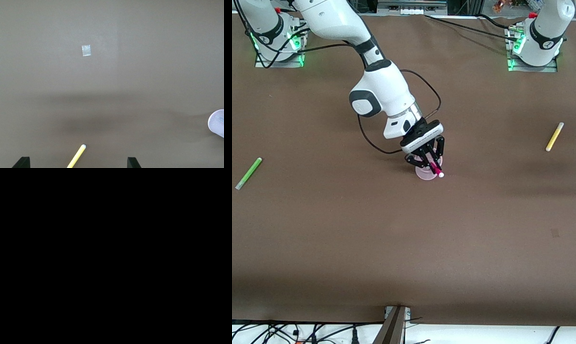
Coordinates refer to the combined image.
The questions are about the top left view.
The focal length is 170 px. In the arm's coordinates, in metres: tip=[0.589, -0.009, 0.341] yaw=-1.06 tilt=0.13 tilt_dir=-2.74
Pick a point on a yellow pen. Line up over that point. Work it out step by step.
Yellow pen: pixel (74, 160)
Spot straight below the gripper: (87, 94)
Error right in the image ≈ -0.047 m
Error up in the image ≈ -0.218 m
Image right, in the arm's axes = (cos(yaw), sin(yaw)) = (cos(-1.06), sin(-1.06)) = (0.489, -0.872)
Image up, in the arm's axes = (-sin(yaw), cos(yaw)) = (0.872, 0.489)
Move = error right × image right + error up × image up = -0.047 × (0.489, -0.872) + (-0.218) × (0.872, 0.489) = (-0.213, -0.066) m
Target = tip + move = (0.589, -0.009) + (-0.213, -0.066) = (0.376, -0.075) m
Length of the move = √((-0.213)² + (-0.066)²) = 0.223 m
Lined up already (within 0.02 m)? 0.223 ≥ 0.02, so no
